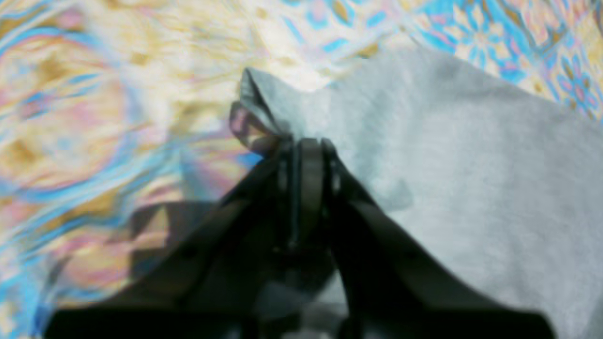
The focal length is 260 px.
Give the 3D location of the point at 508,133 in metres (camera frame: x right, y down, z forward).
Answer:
(0.151, -0.026, 0.185)

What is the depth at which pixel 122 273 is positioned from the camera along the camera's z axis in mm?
121

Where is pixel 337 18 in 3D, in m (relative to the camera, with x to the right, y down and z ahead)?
(0.024, -0.099, 0.169)

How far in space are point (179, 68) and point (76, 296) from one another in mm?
122

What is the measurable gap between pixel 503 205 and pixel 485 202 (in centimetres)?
1.5

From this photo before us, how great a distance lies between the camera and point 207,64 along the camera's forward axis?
147 millimetres

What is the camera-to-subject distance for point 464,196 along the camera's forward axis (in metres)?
0.169

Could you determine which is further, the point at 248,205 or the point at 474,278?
the point at 474,278

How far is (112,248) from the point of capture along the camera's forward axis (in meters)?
0.122

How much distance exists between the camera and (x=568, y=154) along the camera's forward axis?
0.192 metres

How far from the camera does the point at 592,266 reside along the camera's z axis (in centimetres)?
17.9

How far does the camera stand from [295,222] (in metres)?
0.100

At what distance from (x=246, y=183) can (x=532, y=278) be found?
20.2 cm

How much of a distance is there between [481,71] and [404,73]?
6.5 centimetres

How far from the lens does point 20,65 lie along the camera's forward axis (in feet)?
0.416

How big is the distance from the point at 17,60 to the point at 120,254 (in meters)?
0.109

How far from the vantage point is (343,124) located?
157 millimetres

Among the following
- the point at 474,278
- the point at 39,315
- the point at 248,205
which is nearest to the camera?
the point at 248,205

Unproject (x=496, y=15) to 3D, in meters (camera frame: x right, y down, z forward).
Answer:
(0.155, -0.122, 0.200)

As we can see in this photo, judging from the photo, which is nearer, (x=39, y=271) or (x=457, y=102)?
(x=39, y=271)

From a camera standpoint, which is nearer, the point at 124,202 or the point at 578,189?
the point at 124,202

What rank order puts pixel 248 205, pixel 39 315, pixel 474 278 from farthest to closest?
pixel 474 278 → pixel 39 315 → pixel 248 205

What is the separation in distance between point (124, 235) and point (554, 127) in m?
0.296
